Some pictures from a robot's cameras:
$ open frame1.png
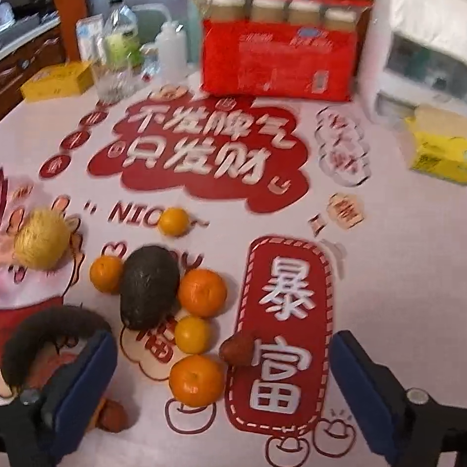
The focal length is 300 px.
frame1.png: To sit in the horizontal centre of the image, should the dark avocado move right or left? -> right
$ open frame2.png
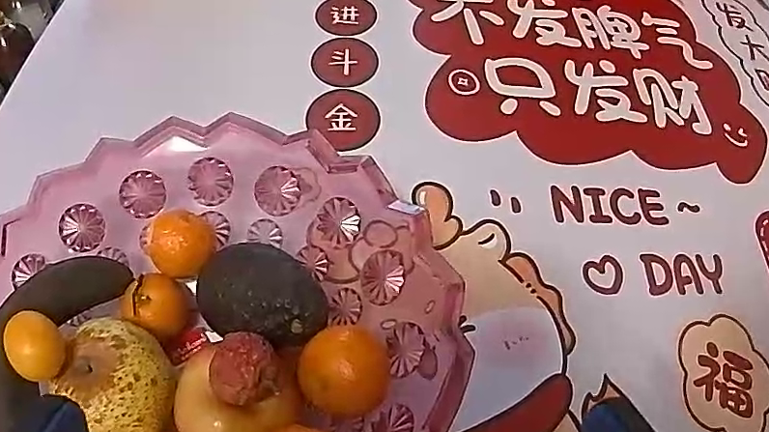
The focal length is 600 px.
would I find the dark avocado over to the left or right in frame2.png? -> left
